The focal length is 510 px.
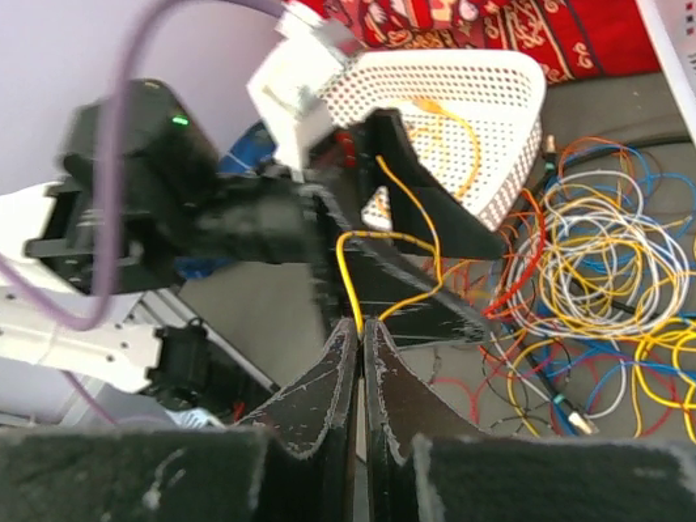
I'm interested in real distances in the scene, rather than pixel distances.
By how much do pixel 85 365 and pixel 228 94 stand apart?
51.8 cm

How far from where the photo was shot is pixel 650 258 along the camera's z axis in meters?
0.47

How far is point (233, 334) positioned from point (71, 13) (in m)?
0.48

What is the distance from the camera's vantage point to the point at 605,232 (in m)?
0.50

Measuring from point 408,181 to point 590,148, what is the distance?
325mm

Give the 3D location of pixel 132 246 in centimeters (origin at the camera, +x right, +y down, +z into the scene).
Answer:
(-13.1, -0.9, 31.8)

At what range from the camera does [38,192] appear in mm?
359

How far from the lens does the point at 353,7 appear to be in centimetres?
71.3

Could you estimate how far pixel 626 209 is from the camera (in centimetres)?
50.4

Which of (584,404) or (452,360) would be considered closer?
(584,404)

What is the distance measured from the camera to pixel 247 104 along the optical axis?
0.90 meters

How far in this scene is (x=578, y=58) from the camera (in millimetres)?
573

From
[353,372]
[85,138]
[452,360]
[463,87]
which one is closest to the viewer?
[353,372]

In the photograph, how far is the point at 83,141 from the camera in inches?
10.44

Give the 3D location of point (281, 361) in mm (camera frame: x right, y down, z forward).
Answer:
(-85, 131, 671)

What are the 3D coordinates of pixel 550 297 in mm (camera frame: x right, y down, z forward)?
(204, 37, 506)

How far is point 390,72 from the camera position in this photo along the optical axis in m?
0.71

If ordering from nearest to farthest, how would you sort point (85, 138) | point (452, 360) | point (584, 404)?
1. point (85, 138)
2. point (584, 404)
3. point (452, 360)

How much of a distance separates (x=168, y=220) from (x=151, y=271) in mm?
50

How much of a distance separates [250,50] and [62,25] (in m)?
0.28

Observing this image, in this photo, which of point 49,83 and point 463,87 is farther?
point 49,83

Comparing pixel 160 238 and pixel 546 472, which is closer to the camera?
pixel 546 472
